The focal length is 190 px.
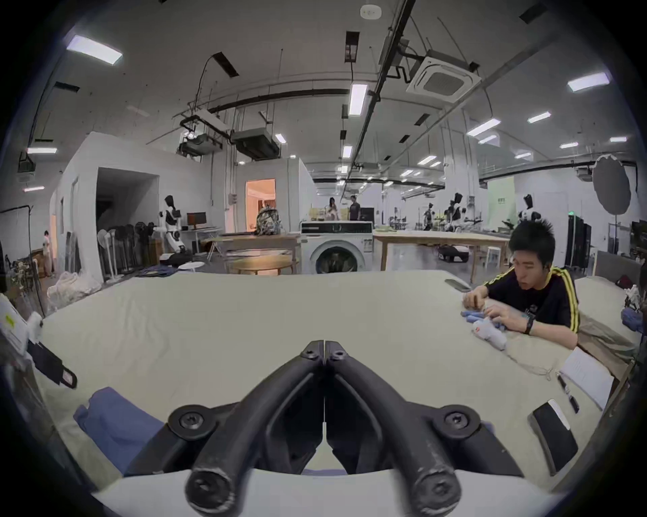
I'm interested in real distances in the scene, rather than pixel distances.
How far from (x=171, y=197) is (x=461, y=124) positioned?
29.217ft

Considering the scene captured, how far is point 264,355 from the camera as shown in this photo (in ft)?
1.315

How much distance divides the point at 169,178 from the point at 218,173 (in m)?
1.822

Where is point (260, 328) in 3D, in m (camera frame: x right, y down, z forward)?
(-0.182, 0.203, 0.516)

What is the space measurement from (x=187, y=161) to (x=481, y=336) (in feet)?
22.922

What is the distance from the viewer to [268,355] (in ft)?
1.314

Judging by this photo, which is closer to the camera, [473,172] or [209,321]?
[209,321]

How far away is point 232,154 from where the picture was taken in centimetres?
565.1

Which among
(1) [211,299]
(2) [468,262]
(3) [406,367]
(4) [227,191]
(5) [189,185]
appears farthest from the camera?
(4) [227,191]

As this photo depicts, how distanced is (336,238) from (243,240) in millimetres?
842

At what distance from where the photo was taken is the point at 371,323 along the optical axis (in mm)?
540

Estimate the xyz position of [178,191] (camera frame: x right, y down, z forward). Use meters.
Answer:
(-4.193, -1.963, 4.297)

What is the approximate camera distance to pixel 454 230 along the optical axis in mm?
3675

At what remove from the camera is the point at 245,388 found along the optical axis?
0.296m

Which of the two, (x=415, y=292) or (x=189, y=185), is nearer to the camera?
(x=415, y=292)

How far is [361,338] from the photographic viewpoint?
1.545 ft

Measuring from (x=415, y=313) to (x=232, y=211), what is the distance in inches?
268.19

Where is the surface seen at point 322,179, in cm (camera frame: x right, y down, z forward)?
(-5.0, -350.3, 801.9)

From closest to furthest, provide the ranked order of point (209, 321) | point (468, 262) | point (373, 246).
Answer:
point (209, 321) → point (373, 246) → point (468, 262)

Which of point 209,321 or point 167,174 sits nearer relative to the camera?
point 209,321

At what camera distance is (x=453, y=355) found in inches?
13.74

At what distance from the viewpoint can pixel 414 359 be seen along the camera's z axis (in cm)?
36.6

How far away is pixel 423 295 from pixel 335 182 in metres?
8.012
